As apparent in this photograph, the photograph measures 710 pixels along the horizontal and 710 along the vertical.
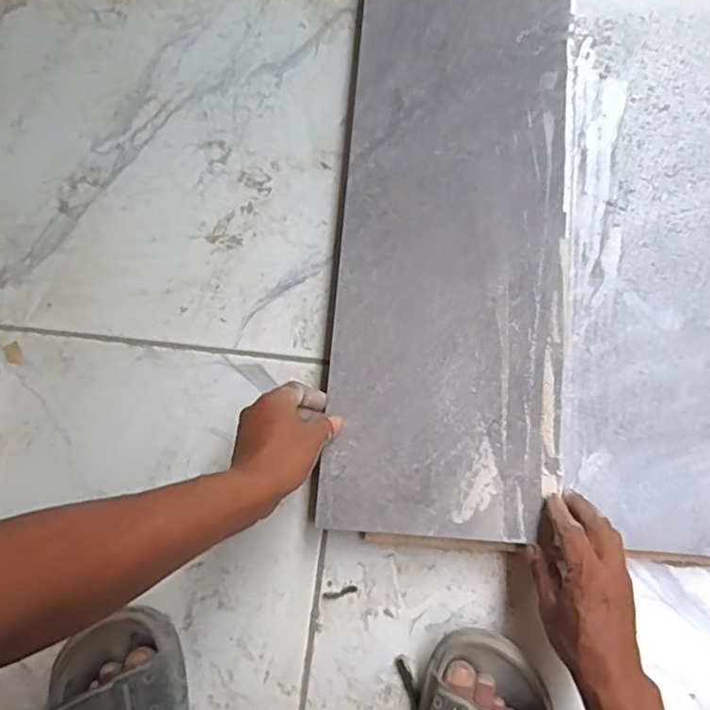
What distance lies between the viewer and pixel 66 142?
67.3 cm

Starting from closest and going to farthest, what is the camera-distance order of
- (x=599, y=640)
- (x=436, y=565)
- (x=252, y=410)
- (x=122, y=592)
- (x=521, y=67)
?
(x=122, y=592), (x=599, y=640), (x=252, y=410), (x=436, y=565), (x=521, y=67)

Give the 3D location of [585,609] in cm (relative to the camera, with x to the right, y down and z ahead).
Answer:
(16.6, 18.3, 42.7)

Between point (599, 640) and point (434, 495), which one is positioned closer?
point (599, 640)

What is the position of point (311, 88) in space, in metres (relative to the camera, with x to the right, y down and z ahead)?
(-0.043, -0.275, 0.662)

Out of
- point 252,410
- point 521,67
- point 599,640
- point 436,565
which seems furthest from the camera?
point 521,67

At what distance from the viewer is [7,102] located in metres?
0.69

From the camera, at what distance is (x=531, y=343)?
1.788ft

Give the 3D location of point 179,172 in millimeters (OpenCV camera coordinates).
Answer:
(-176, -184, 654)

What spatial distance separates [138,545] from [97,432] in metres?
0.28

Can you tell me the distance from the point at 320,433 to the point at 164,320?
0.22 meters

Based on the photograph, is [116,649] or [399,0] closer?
[116,649]

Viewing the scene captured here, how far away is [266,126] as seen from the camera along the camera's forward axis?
25.99 inches

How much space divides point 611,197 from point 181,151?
43.1 cm

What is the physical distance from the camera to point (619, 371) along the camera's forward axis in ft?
1.78

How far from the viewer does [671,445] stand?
523mm

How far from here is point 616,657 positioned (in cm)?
41.8

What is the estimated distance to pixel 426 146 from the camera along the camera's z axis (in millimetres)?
596

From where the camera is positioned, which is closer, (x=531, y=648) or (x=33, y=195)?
(x=531, y=648)

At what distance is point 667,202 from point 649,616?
0.38 m

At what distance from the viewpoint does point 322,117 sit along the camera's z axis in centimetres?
65.2

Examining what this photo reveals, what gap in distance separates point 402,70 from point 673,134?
0.894 ft

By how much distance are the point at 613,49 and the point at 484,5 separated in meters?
0.14
